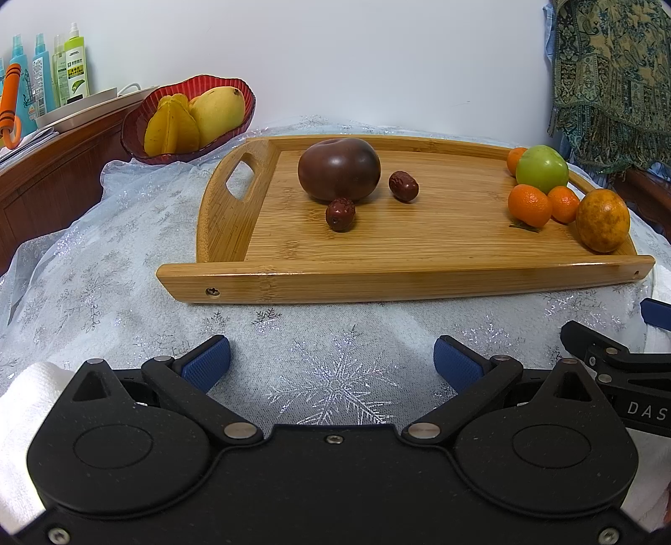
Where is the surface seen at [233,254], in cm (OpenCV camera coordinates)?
(-6.2, -0.6, 18.6)

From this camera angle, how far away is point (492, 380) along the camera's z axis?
0.076 meters

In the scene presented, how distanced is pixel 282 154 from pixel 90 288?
252mm

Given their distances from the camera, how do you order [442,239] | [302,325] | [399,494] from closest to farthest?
[399,494]
[302,325]
[442,239]

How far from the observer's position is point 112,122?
1.225 ft

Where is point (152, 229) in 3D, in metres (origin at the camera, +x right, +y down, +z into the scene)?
(-0.160, -0.031, 0.243)

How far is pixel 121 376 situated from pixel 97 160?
0.451 meters

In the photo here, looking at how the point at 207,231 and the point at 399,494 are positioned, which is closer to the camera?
the point at 399,494

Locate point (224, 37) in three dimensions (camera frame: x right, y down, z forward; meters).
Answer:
(-0.228, -0.475, 0.501)

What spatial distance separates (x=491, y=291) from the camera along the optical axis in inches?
6.74

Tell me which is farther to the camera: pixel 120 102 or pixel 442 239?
pixel 120 102

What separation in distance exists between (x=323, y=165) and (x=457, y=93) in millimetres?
567

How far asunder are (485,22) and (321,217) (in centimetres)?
66.5

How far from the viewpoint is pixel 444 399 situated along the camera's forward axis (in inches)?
5.15

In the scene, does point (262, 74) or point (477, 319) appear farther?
point (262, 74)

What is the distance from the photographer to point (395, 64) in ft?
1.838

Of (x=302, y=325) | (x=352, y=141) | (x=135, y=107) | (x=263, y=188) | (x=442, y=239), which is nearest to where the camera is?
(x=302, y=325)

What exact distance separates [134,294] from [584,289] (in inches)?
12.78

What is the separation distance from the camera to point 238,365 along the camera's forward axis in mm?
146

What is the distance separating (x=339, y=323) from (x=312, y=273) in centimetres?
3.2

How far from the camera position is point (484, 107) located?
61.3 cm

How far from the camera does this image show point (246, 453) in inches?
2.08

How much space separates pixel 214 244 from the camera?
175mm
